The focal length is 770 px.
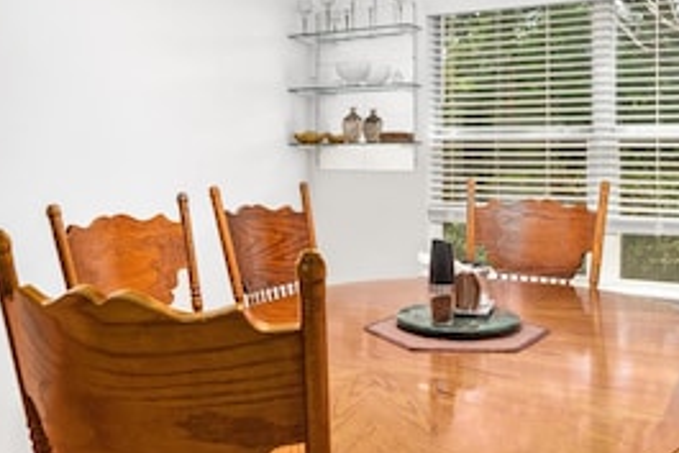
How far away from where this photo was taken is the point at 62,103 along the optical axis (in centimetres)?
316

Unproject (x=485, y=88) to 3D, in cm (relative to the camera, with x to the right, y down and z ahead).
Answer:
(80, -76, 414)

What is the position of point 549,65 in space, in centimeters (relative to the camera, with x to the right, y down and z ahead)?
(109, -84, 392)

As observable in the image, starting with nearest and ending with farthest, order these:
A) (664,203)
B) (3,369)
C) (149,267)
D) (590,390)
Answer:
1. (590,390)
2. (149,267)
3. (3,369)
4. (664,203)

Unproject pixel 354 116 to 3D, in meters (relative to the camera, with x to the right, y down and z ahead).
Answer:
(0.09, -0.63, 4.33)

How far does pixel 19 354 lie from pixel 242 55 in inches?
125

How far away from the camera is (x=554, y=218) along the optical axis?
2.85m

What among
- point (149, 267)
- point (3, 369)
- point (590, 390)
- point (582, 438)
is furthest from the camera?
point (3, 369)

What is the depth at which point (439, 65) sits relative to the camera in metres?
4.23

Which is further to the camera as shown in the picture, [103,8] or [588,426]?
[103,8]

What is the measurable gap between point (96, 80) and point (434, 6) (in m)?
1.88

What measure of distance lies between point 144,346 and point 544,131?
11.0ft

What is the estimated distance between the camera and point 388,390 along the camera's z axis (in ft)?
4.92

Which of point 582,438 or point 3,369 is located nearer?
point 582,438

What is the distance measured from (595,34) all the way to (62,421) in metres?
3.40

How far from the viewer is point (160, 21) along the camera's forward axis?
3.61 metres

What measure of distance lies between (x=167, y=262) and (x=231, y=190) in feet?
5.87

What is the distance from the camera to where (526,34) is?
397 centimetres

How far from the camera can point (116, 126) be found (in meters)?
3.41

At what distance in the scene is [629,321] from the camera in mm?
2082

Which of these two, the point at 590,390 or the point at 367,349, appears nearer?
the point at 590,390

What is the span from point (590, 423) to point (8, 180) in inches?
93.9

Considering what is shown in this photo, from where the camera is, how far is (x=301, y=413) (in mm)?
909
